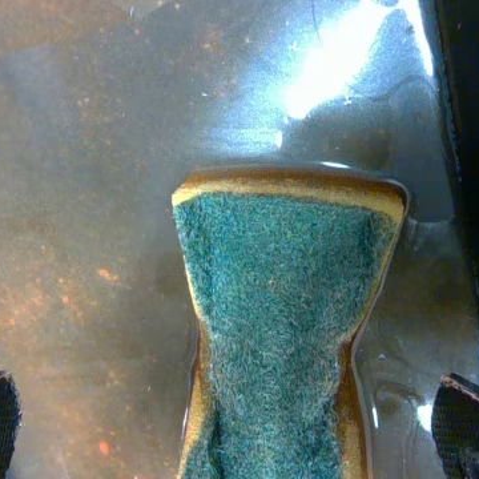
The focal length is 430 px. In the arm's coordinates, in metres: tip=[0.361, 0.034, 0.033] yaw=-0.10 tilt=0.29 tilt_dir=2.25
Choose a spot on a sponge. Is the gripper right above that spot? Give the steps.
Sponge: pixel (282, 319)
Where the gripper would land: (250, 323)
Offset right in the image ≈ 0.012 m
Offset up in the image ≈ 0.015 m
Image right, in the arm's axes = (cos(yaw), sin(yaw)) = (cos(-0.10), sin(-0.10)) = (0.995, -0.100)
Image up, in the arm's axes = (-sin(yaw), cos(yaw)) = (0.100, 0.995)
Move = offset right × image right + offset up × image up = 0.012 × (0.995, -0.100) + 0.015 × (0.100, 0.995) = (0.013, 0.014) m
Target = tip + move = (0.361, 0.034) + (0.013, 0.014) = (0.374, 0.048) m
Distance to move = √(0.013² + 0.014²) = 0.019 m
Lined up (within 0.02 m)? 0.019 < 0.02, so yes
